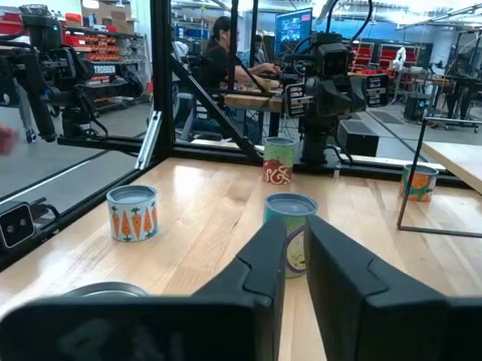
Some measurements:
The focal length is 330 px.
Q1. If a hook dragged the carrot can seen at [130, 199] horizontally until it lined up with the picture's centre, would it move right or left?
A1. right

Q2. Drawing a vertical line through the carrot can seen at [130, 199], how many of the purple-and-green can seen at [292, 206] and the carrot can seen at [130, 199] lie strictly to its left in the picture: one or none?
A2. none

